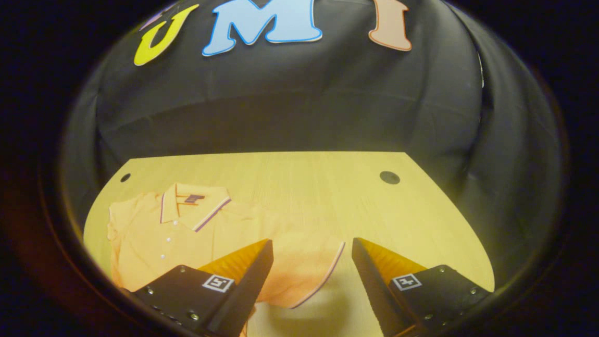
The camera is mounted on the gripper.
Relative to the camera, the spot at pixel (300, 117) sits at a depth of 0.44 metres.
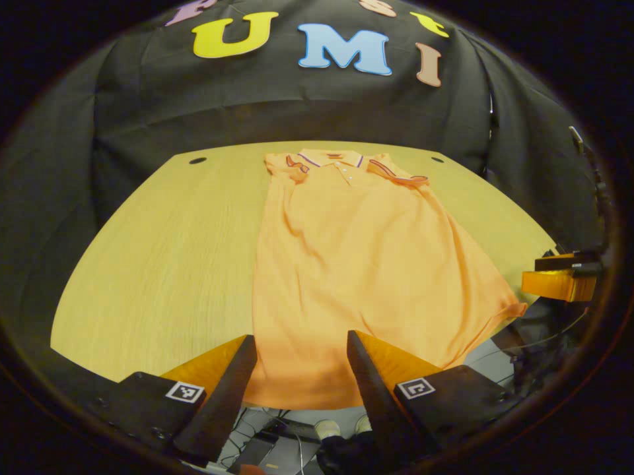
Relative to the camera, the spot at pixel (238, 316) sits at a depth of 0.19 metres.
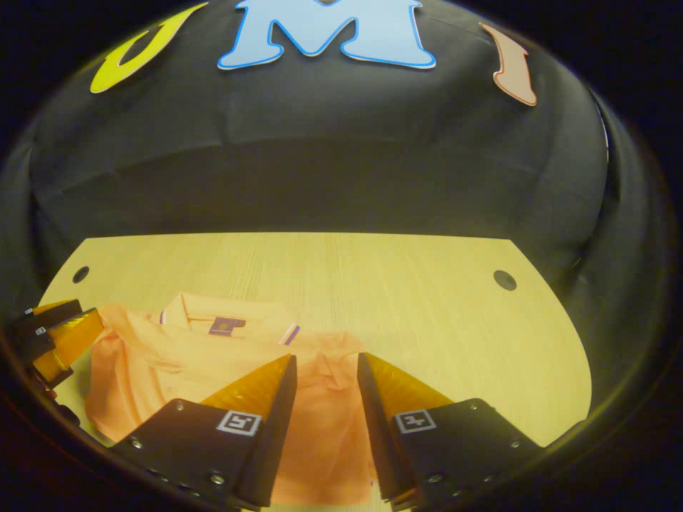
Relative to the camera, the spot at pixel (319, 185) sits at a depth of 0.36 metres.
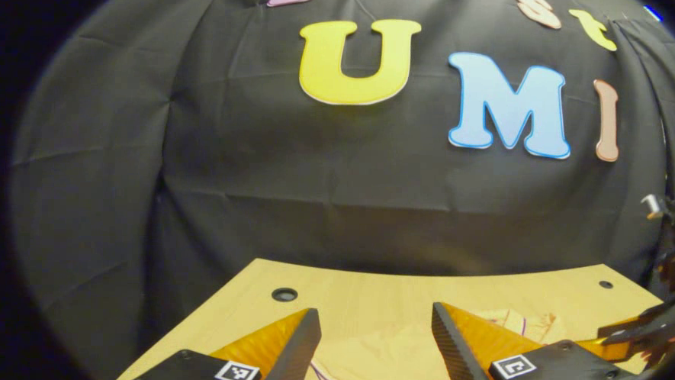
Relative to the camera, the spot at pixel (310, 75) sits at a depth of 0.61 metres.
